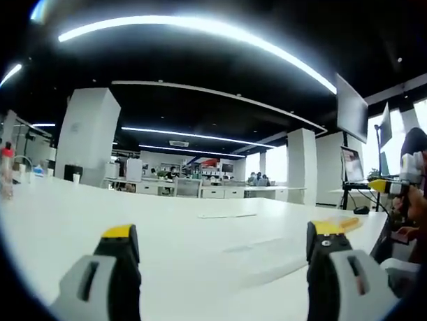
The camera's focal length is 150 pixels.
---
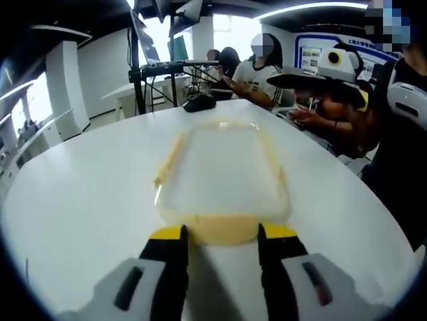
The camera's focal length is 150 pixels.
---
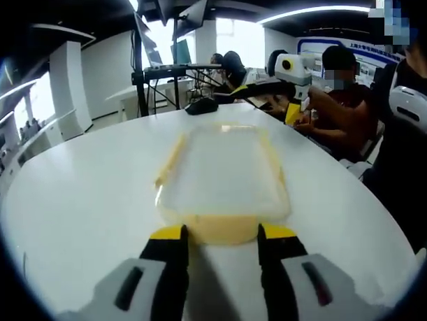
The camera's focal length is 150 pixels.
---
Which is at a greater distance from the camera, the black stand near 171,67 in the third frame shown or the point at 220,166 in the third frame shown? black stand near 171,67 in the third frame shown
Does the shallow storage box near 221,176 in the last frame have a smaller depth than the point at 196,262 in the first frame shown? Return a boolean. True
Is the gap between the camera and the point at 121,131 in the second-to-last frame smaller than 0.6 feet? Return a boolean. False
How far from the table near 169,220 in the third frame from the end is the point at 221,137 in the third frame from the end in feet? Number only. 16.9
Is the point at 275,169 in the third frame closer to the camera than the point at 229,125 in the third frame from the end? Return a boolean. True
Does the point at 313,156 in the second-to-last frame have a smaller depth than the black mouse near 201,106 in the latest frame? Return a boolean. True
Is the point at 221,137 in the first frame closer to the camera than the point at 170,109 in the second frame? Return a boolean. False
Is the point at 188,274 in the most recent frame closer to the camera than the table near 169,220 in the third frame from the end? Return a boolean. True
